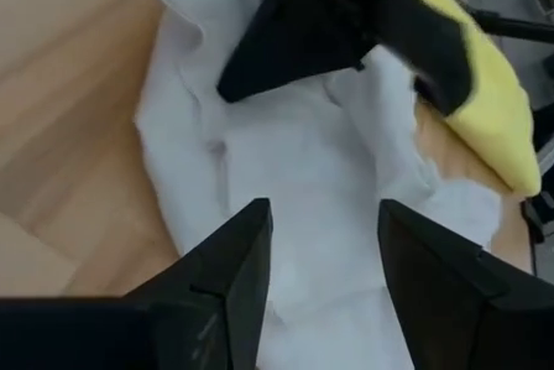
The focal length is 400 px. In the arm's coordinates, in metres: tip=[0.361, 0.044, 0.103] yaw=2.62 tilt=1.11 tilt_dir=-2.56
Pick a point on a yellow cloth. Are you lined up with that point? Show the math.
Yellow cloth: pixel (489, 121)
Going straight down, the gripper lands at: (164, 289)
Gap right in the picture ≈ 0.327 m
Gap up in the picture ≈ 0.233 m
Picture right, in the arm's axes = (cos(yaw), sin(yaw)) = (cos(2.62), sin(2.62)) = (-0.867, 0.498)
Picture up, in the arm's axes = (-sin(yaw), cos(yaw)) = (-0.498, -0.867)
Move = gap right × picture right + gap up × picture up = 0.327 × (-0.867, 0.498) + 0.233 × (-0.498, -0.867) = (-0.400, -0.039) m
New position = tip + move = (0.361, 0.044) + (-0.400, -0.039) = (-0.039, 0.005) m
Length of the move = √((-0.400)² + (-0.039)²) = 0.402 m
Lined up (within 0.02 m)? 0.402 ≥ 0.02, so no
